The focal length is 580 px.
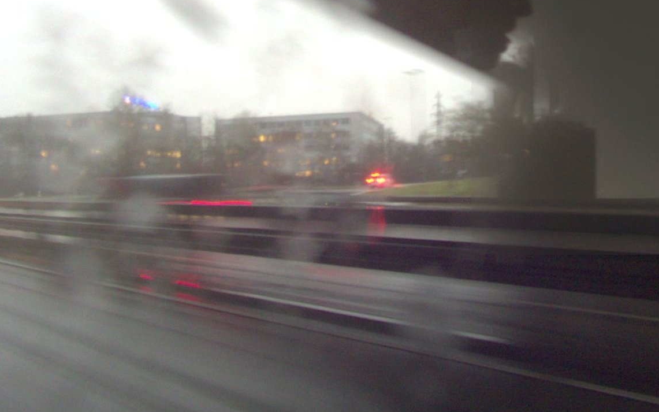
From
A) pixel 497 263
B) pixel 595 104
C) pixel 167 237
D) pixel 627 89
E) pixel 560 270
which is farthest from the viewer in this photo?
pixel 627 89

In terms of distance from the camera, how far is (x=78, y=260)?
469 inches

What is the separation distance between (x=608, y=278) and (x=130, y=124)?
70.7m

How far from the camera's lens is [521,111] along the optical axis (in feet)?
65.5

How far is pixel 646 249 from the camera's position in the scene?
18.1 feet

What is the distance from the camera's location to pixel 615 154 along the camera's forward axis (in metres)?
33.1

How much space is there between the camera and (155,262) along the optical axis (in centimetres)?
1140

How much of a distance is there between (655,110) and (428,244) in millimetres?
29823

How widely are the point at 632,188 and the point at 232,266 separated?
25394 mm

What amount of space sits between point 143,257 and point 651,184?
26606mm

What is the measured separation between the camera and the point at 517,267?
19.0 feet

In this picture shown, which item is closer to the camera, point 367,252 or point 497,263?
point 497,263

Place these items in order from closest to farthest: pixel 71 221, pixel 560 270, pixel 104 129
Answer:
pixel 560 270, pixel 71 221, pixel 104 129

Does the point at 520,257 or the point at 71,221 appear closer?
the point at 520,257

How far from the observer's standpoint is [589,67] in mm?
21814

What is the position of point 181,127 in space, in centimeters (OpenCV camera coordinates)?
(-1995, -1025, 7699)

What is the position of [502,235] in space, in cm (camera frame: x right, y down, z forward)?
(184, 30, 612)

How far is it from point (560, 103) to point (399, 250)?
14809mm

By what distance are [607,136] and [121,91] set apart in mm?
63545

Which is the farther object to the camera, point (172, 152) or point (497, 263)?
point (172, 152)

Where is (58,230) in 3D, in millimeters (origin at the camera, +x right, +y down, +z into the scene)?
(-5928, 506, 12663)

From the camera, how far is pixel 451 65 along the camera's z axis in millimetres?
21768

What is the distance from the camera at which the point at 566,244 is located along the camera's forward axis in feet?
19.7
